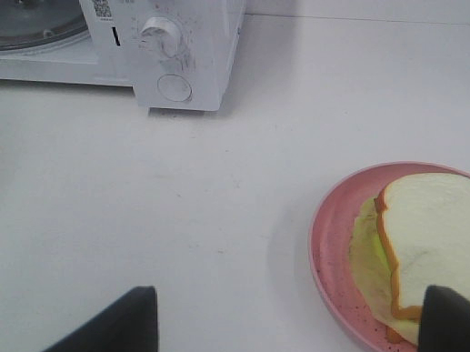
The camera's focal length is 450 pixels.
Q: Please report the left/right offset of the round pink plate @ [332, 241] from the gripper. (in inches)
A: Approximately 1.7 inches right.
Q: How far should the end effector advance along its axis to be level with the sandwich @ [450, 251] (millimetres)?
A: I'd say 216 millimetres.
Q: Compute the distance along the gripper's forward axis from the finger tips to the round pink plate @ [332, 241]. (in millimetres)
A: It's 274 millimetres.
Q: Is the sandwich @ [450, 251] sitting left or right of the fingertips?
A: Right for the sandwich @ [450, 251].
